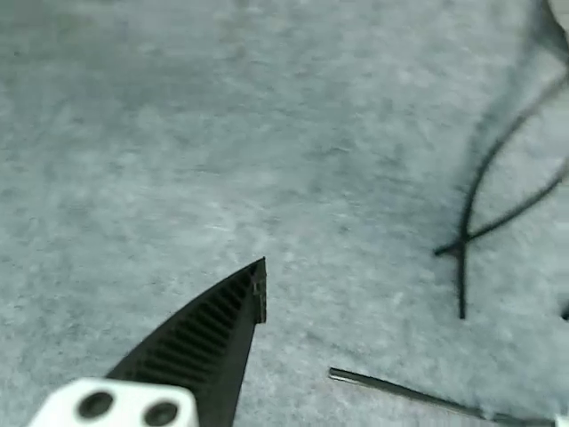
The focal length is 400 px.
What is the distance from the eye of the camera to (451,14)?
0.177 meters

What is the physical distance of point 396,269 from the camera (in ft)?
0.674

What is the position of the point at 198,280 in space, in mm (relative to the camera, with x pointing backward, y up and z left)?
(-217, -36, 46)

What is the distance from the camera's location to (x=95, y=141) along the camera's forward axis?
20.5cm

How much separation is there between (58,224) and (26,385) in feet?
0.352

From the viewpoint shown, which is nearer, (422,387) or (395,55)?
(395,55)

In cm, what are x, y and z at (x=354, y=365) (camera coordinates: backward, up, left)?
(-22.0, -8.2, -3.8)

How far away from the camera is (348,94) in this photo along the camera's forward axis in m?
0.188

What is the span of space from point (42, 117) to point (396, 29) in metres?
0.178

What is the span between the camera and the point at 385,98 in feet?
0.614

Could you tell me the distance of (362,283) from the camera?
209 mm

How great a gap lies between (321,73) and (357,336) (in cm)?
13.6

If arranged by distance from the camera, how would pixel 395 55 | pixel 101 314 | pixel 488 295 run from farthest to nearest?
pixel 101 314 > pixel 488 295 > pixel 395 55

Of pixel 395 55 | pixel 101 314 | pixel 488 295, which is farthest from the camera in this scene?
pixel 101 314

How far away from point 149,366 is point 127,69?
157mm

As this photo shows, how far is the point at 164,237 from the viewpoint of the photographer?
0.213 m

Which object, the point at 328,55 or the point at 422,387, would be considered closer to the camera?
the point at 328,55

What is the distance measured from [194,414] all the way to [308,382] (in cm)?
16.4

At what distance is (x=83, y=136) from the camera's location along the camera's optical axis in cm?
20.5

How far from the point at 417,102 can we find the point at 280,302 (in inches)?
4.77

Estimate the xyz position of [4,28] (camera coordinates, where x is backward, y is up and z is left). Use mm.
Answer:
(-196, 91, 138)

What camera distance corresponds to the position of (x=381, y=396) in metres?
0.223

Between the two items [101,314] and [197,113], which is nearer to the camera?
[197,113]
